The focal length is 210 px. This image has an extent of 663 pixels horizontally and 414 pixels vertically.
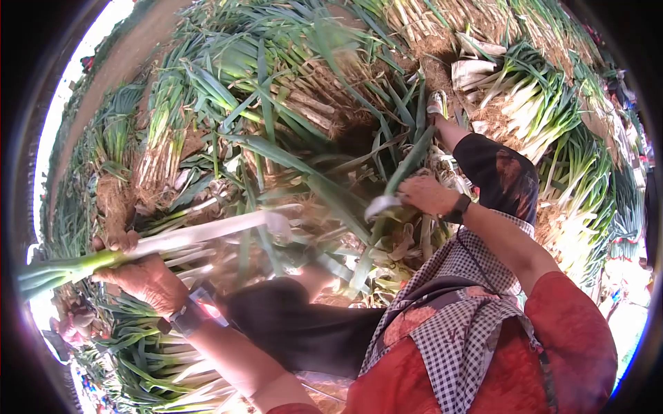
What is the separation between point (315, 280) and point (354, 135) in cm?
46.3

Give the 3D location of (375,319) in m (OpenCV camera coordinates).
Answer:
(0.070, 0.189, 0.371)

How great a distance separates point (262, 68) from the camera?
22.49 inches

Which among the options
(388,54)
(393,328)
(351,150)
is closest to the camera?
(393,328)

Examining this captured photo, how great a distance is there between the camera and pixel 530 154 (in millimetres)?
590

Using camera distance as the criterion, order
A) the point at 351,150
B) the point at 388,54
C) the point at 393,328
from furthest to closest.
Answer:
the point at 388,54 → the point at 351,150 → the point at 393,328

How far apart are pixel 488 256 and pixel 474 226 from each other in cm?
7.7

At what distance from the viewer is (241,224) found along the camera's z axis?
0.31 metres

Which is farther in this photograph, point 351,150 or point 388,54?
point 388,54

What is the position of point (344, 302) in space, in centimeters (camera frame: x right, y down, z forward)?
(2.2, 29.5, 72.8)

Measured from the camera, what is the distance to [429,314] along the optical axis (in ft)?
1.01

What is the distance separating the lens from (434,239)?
0.57 metres

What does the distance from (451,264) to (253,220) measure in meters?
0.40

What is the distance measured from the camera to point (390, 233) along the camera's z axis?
21.98 inches

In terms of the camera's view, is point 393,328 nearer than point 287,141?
Yes

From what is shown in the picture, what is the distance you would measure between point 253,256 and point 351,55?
0.86m

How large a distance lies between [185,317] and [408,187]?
18.91 inches

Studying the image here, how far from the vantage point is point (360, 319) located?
0.37 metres

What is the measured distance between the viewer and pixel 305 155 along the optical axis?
24.69 inches

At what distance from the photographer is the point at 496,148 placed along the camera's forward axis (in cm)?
38.2

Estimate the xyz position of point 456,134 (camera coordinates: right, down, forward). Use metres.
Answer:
(0.362, -0.263, 0.543)

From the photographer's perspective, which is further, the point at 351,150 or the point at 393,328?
the point at 351,150

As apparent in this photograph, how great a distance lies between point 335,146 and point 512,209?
1.727 ft
